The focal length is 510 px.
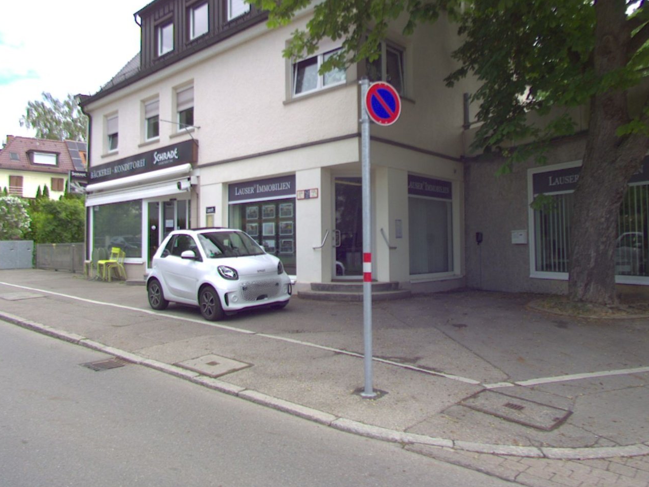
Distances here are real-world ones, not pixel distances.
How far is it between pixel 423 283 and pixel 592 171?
13.6 ft

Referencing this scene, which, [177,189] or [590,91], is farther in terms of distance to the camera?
[177,189]

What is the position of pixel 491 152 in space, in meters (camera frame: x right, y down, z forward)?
(3.54, -1.89, 10.73)

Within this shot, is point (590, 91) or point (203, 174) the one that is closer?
point (590, 91)

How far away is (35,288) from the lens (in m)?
15.3

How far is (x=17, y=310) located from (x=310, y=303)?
6.21m

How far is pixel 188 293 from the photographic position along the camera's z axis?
892cm

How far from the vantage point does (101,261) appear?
16.2 meters

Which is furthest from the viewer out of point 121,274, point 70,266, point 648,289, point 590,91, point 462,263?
point 70,266

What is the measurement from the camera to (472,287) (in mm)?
13267

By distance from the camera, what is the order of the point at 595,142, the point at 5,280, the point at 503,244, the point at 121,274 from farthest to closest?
the point at 5,280 > the point at 121,274 > the point at 503,244 > the point at 595,142

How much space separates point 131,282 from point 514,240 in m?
11.3

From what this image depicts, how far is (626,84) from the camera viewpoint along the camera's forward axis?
23.7 ft

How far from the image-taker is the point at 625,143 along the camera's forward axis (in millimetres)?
8301

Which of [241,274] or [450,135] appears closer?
[241,274]

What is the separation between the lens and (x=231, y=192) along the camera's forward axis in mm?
13155

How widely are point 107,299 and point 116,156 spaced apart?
6.73m

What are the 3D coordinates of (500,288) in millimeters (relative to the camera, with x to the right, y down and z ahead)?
(4252, 1052, 12420)

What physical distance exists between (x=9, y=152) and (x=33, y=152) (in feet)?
8.33

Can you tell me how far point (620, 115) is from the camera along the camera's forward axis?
8246 mm

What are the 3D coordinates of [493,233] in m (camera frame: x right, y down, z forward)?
(4.18, -0.24, 12.60)

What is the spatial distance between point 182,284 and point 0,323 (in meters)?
3.64

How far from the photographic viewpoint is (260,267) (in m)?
8.84
